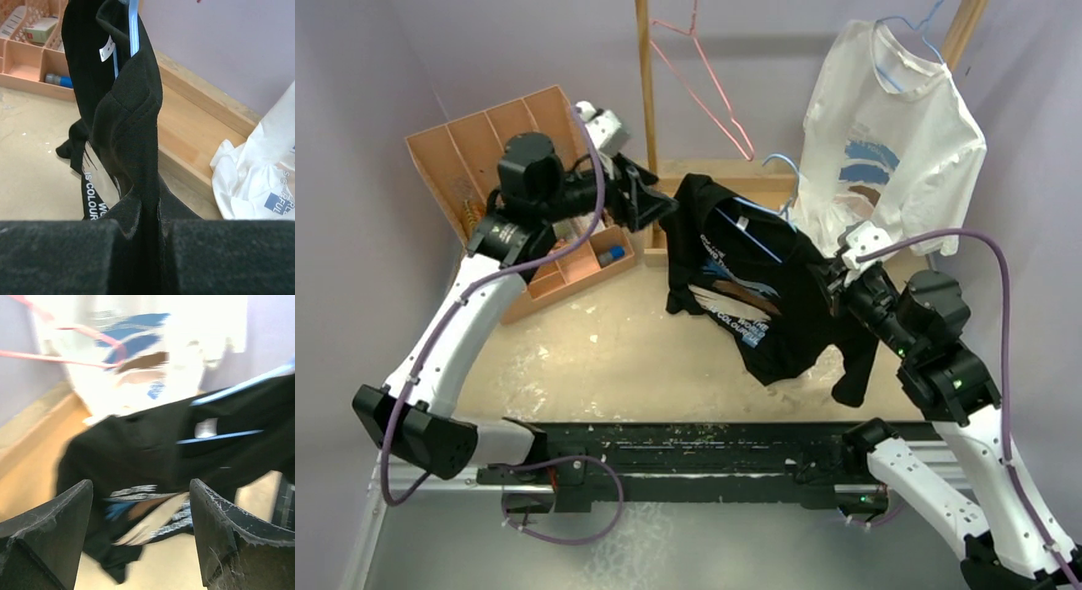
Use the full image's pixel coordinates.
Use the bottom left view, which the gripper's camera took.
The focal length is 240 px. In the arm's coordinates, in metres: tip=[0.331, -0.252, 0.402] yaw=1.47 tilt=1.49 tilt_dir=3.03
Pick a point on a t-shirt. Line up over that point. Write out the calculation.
T-shirt: at (151, 449)
Spot straight below the gripper: (126, 581)
Error right in the picture ≈ 0.011 m
Error up in the picture ≈ 0.053 m
Picture right, in the arm's axes = (cos(yaw), sin(yaw)) = (cos(1.47), sin(1.47)) = (0.101, 0.995)
Picture up, in the arm's axes = (-sin(yaw), cos(yaw)) = (-0.995, 0.101)
Move = error right × picture right + error up × picture up = 0.011 × (0.101, 0.995) + 0.053 × (-0.995, 0.101) = (-0.052, 0.016) m
Goal = tip + move = (0.331, -0.252) + (-0.052, 0.016) = (0.279, -0.236) m
Length of the move = √((-0.052)² + 0.016²) = 0.054 m
Already lined up (within 0.02 m)? 0.054 ≥ 0.02, so no
